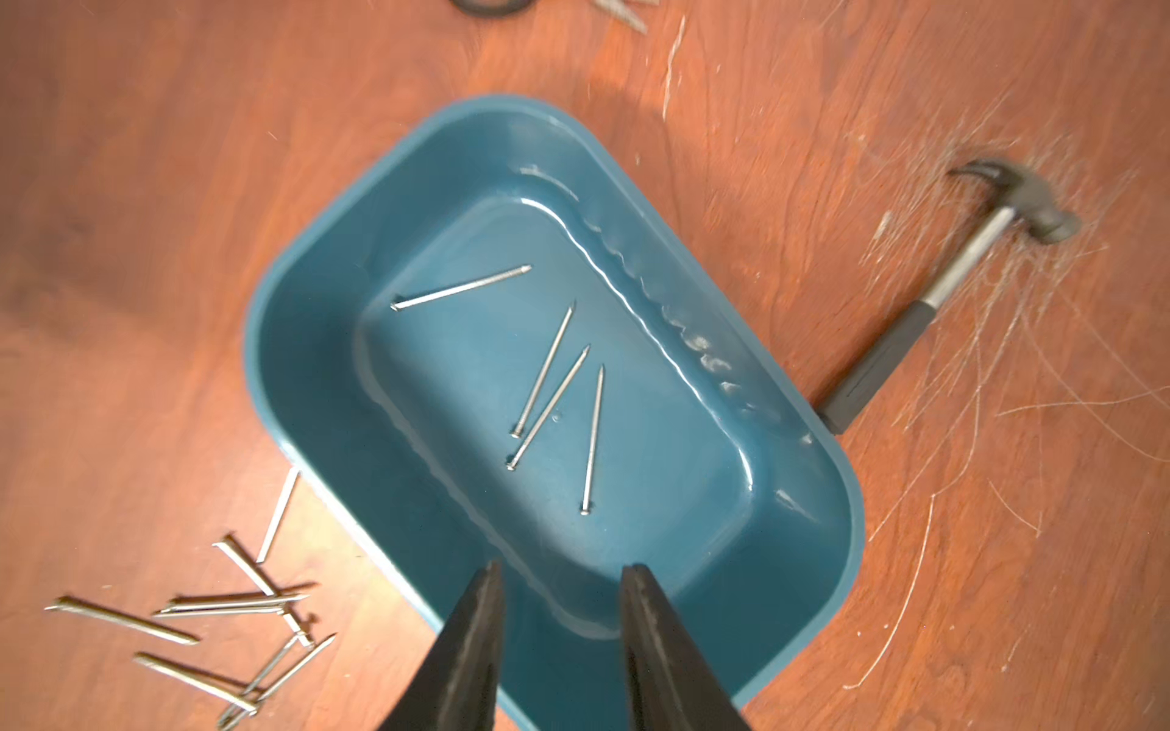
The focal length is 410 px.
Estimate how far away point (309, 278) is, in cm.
17.0
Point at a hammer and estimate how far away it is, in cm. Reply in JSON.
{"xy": [1021, 199], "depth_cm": 21.8}
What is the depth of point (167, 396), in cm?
21.5
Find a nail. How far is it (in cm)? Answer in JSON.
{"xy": [518, 430], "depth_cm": 21.8}
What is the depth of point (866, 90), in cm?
22.7
